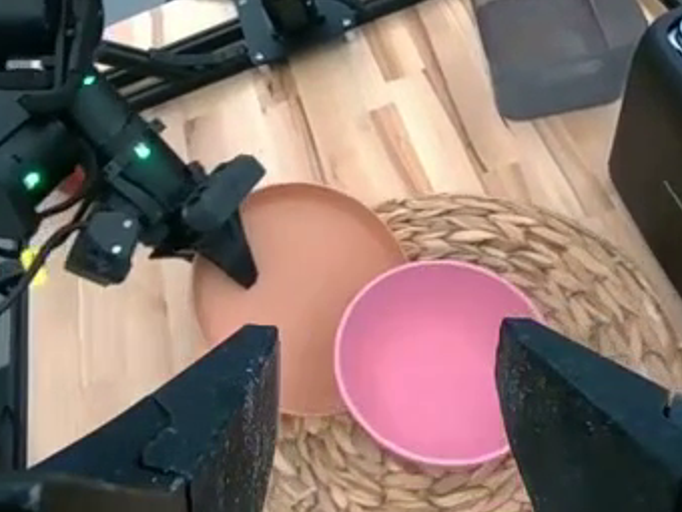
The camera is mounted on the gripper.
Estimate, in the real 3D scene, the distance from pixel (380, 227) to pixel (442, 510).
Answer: 22.5 cm
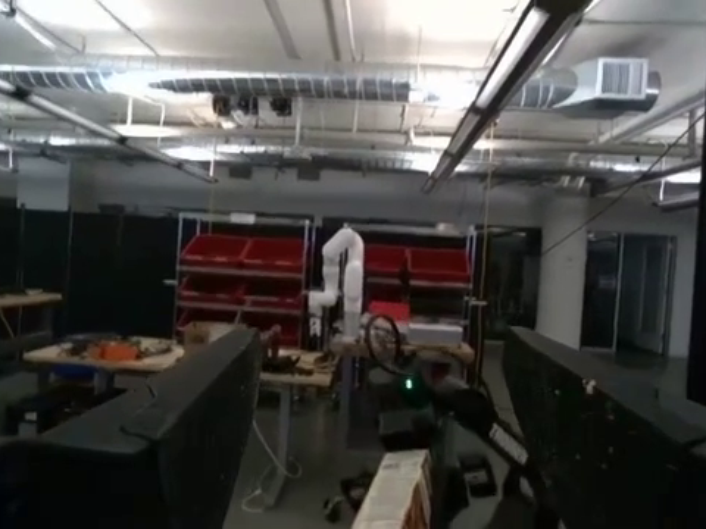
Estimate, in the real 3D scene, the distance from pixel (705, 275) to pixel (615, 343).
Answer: 560.5 cm
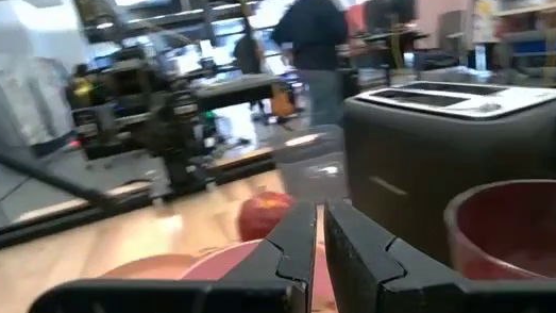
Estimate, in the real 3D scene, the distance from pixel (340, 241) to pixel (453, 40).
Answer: 545.3 cm
